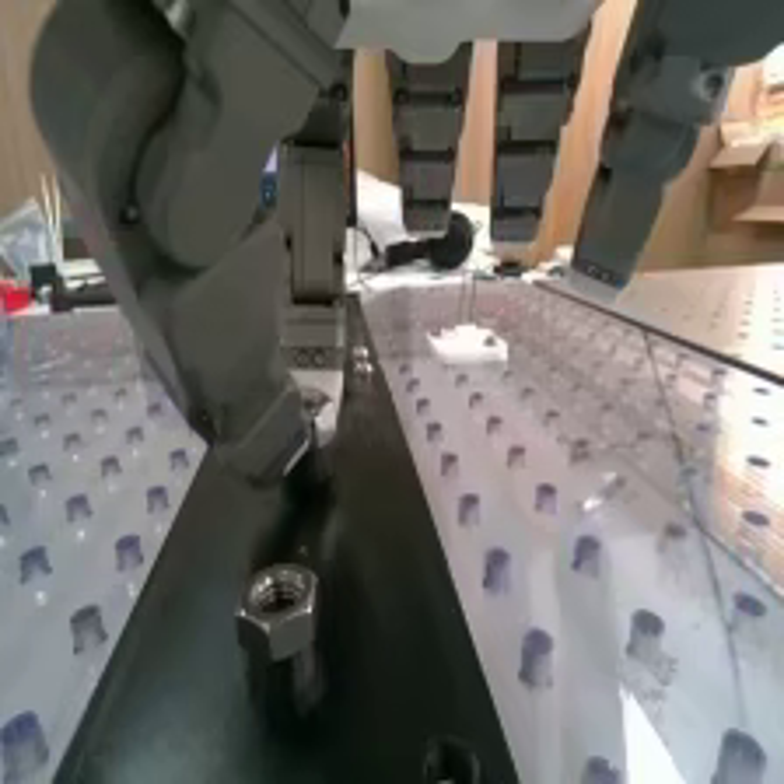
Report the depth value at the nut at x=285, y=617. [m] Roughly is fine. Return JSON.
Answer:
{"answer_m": 0.08}
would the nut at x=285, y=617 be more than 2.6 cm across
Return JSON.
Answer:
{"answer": false}
